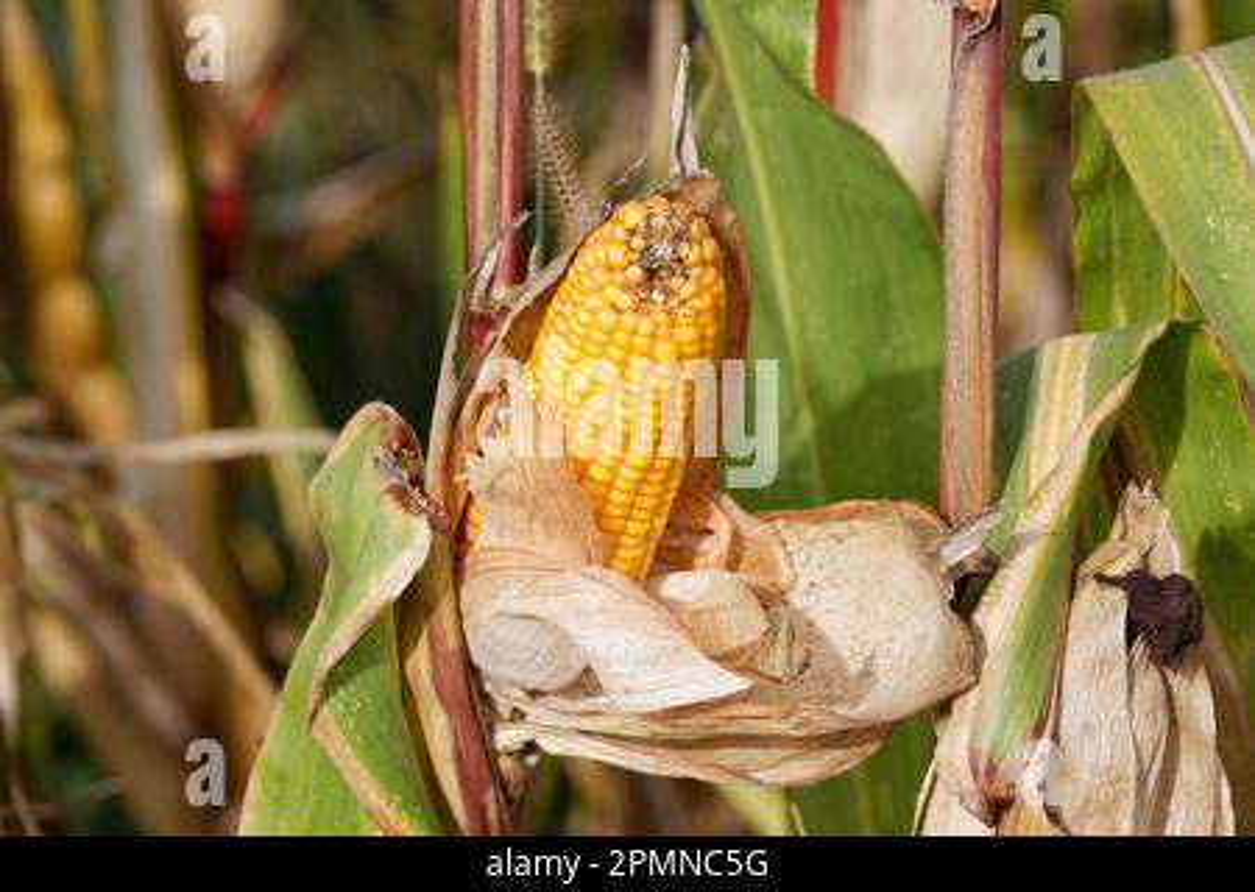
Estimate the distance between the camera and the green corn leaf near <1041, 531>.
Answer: 118.9 centimetres.
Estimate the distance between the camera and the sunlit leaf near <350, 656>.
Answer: 119.9 centimetres.
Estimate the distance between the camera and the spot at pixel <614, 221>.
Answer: 115.1 centimetres.
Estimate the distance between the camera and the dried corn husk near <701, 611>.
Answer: 119.0 centimetres.
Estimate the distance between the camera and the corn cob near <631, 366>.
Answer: 115.6 centimetres.
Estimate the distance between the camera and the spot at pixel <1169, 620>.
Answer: 118.9 centimetres.
